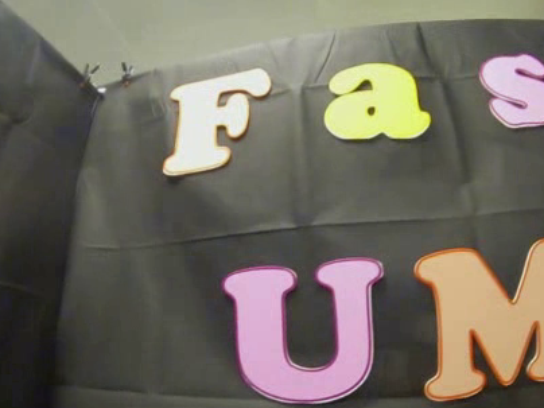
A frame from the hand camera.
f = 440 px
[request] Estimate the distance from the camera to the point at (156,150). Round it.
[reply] Approximately 102 cm.
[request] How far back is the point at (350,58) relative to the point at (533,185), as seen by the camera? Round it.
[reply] Just about 25 cm.
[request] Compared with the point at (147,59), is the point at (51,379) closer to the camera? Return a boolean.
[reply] True
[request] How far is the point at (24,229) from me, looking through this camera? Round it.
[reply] Around 77 cm.
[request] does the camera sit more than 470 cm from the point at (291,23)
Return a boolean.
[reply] False
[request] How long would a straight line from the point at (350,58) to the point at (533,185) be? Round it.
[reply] They're about 53 cm apart.
